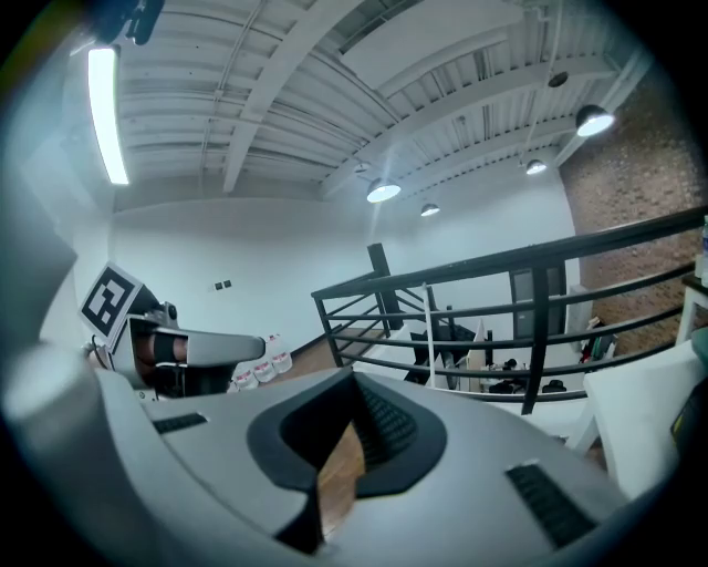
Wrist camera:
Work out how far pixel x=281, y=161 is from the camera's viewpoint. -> About 7.5 ft.
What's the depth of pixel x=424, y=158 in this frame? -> About 10.8 ft.
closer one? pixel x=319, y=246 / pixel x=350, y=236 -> Pixel x=319, y=246.
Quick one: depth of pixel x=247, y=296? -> About 7.4 ft.
